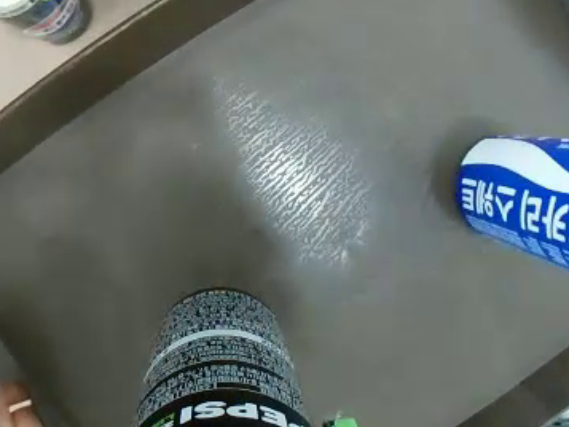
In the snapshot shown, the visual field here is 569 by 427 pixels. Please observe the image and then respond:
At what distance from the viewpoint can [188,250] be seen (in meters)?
0.269

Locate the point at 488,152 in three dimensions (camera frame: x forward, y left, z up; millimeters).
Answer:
(246, -90, 29)

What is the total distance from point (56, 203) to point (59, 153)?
24mm

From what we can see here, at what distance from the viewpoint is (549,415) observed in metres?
0.286

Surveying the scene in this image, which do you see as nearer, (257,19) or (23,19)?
(257,19)

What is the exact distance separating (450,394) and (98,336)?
19.3 centimetres

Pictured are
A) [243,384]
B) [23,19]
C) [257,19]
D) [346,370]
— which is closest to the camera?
[243,384]

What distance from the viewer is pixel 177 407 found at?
14.4cm

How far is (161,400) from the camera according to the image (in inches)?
6.10

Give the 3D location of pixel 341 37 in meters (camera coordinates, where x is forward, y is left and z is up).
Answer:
(0.258, -0.027, 0.081)

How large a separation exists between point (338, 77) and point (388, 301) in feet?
0.368

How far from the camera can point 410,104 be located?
0.267 meters

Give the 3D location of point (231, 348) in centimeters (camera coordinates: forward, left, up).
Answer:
(17.7, 1.6, -4.2)

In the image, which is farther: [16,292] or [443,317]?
[443,317]

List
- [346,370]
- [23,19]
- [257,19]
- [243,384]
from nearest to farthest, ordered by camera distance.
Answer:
[243,384], [257,19], [346,370], [23,19]

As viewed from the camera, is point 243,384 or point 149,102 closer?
point 243,384

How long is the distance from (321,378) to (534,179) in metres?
0.151

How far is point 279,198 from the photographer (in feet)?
0.882

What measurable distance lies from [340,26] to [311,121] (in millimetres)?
47

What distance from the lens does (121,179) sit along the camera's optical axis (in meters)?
0.259

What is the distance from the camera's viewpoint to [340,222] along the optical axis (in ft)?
0.900

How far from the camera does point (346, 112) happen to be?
265 mm

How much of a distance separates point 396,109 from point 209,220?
0.334ft
